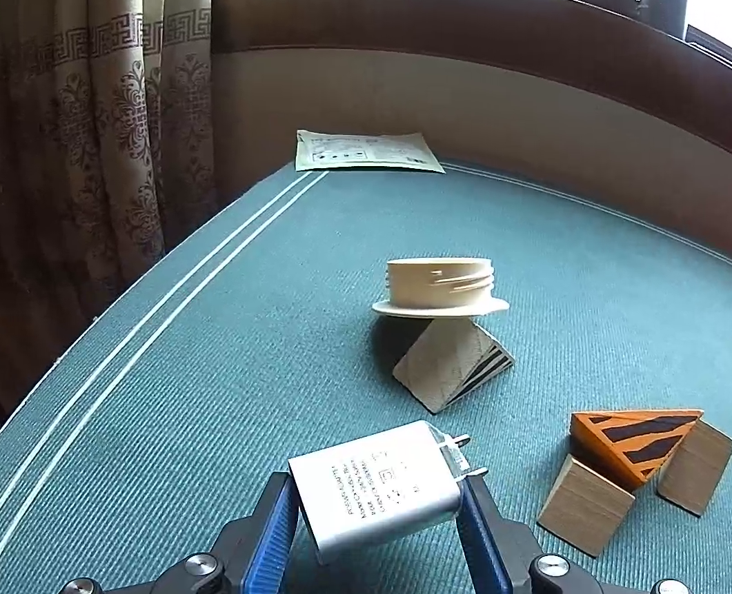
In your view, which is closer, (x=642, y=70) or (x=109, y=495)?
(x=109, y=495)

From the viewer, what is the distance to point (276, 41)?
1.634ft

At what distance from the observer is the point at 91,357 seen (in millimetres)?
184

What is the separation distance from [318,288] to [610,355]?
172mm

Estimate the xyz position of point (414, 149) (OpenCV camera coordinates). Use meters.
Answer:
(0.052, -0.167, 0.454)

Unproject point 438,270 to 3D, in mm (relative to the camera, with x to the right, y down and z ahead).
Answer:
(31, -12, 180)

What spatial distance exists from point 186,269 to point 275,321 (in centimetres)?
8.1

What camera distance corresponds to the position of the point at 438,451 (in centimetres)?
11.2

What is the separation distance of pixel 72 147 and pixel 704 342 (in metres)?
0.736

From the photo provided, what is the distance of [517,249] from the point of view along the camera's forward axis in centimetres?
30.1

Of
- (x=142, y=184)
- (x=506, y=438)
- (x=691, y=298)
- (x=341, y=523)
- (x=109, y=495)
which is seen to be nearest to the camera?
(x=341, y=523)

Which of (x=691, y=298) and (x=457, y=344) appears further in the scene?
(x=691, y=298)

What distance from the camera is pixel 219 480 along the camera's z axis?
140 millimetres

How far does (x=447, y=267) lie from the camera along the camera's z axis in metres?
0.181

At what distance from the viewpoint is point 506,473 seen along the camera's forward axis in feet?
0.492

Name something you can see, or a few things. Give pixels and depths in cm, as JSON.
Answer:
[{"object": "paper sheet", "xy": [365, 150], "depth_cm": 43.0}, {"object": "cream threaded cap", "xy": [439, 289], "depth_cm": 18.0}, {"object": "striped grey wedge", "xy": [452, 366], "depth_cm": 17.6}, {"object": "orange striped wedge", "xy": [637, 444], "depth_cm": 12.8}, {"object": "white plug charger", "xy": [384, 493], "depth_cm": 10.2}]

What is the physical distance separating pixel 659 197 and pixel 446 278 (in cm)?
43.8

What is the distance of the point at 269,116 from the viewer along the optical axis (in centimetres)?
55.5
